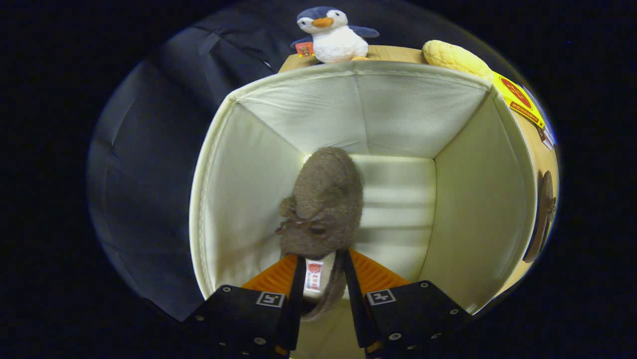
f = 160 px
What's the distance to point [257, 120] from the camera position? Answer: 4.9 inches
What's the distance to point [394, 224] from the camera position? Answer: 7.6 inches
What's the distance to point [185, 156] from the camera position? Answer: 16.3 inches
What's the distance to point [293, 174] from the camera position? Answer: 7.5 inches
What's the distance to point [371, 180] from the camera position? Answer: 8.0 inches
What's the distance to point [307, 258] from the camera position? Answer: 5.0 inches
